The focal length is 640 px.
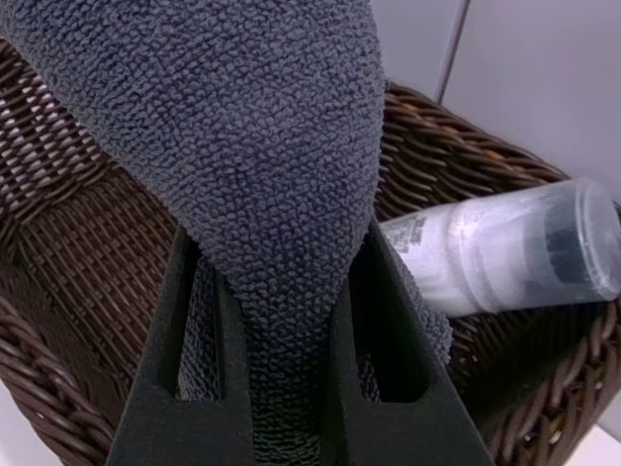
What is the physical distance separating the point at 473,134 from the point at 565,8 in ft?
0.180

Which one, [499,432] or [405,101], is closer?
[499,432]

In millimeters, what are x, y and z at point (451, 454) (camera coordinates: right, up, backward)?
(15, -24, -74)

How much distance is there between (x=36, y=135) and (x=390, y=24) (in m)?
0.187

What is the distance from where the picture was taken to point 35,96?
0.314 meters

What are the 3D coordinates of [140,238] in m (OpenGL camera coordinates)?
(-0.092, -0.003, -0.338)

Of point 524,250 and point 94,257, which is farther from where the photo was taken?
point 94,257

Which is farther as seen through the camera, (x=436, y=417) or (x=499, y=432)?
(x=499, y=432)

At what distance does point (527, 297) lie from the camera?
0.219 meters

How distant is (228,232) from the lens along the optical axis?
0.089 metres

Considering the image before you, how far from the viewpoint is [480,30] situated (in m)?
0.253

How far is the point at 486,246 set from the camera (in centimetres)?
21.9

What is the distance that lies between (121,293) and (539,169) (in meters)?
0.195

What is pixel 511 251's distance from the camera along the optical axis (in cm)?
21.6

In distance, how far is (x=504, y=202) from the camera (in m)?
0.223

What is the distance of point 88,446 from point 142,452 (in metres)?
0.111

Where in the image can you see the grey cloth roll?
(207, 66)

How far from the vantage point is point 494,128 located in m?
0.270
